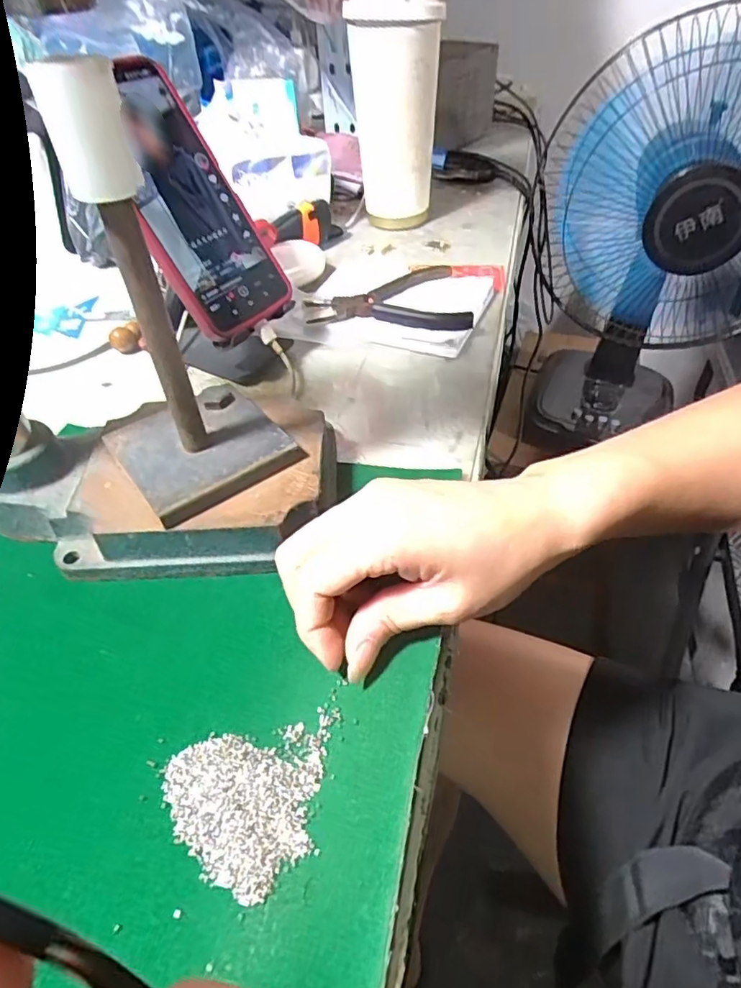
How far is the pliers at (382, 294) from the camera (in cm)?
45.6
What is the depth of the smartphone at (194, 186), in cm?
36.2
